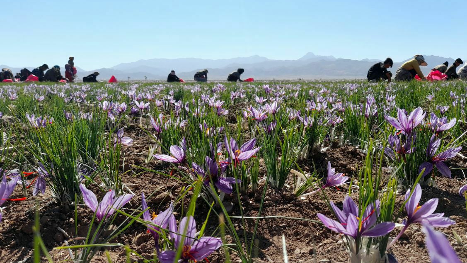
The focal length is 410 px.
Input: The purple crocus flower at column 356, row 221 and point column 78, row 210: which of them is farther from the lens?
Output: point column 78, row 210
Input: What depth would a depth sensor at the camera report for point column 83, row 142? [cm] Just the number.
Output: 46.6
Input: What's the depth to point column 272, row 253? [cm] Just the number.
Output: 40.3
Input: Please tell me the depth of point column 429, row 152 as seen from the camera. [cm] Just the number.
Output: 43.0
